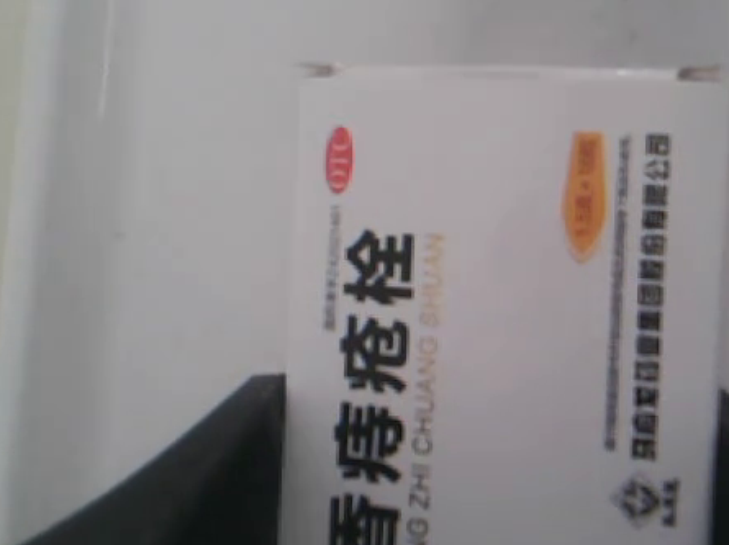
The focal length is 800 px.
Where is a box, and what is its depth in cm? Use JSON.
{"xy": [510, 229], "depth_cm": 10.7}
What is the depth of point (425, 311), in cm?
10.9
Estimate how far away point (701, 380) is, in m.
0.101
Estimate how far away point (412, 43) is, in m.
0.169
